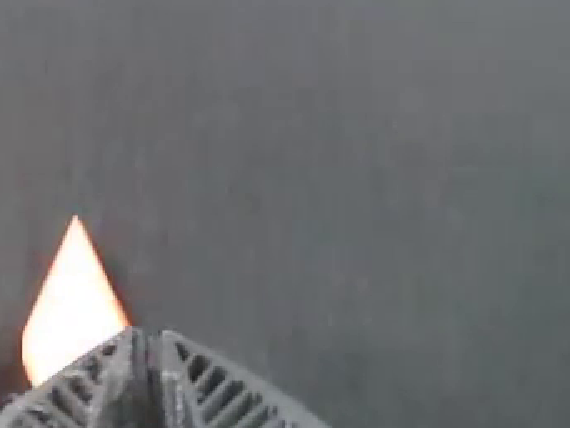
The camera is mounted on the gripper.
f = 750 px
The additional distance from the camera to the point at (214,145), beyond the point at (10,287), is 3 centimeters.
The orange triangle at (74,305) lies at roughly 18 centimeters from the camera.
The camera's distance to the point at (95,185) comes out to 21 centimeters.
